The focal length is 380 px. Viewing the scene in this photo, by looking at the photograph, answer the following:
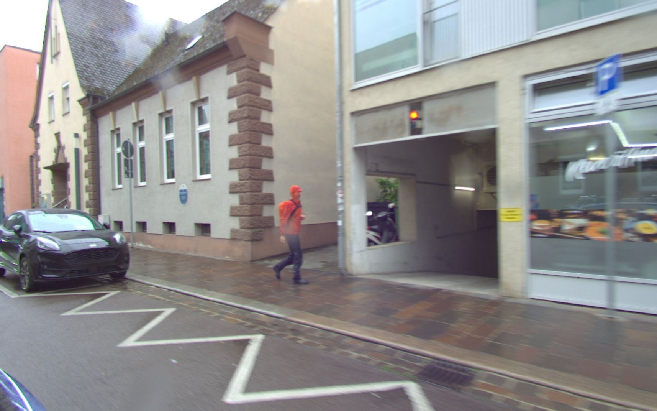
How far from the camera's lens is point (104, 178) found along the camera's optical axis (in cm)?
1571

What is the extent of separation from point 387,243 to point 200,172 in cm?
619

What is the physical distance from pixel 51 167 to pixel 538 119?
20.7 meters

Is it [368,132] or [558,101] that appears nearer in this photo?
[558,101]

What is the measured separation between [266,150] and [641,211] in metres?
7.85

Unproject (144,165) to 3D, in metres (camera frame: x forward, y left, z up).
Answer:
(14.31, 6.91, 1.45)

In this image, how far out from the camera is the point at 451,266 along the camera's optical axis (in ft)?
36.5

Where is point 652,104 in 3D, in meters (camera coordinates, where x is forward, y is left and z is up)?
(4.28, -3.60, 1.09)

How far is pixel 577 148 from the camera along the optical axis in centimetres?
586

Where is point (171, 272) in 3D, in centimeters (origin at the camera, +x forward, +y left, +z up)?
(1243, 511, -214)

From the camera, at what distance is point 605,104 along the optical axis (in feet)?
15.3

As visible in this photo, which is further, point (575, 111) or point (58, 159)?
point (58, 159)

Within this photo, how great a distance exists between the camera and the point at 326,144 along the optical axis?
12.1 m

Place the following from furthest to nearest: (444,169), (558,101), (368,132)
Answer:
(444,169) > (368,132) > (558,101)

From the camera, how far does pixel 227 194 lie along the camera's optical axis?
1035cm

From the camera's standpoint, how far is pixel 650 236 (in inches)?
185

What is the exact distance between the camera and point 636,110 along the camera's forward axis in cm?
456

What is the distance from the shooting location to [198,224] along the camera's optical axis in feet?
37.8

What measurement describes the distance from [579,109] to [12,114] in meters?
31.4

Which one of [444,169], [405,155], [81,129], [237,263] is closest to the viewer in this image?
[405,155]

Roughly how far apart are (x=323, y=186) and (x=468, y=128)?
641 cm

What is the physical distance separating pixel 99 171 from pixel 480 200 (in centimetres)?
1512

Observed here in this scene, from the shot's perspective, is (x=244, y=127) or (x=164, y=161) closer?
(x=244, y=127)
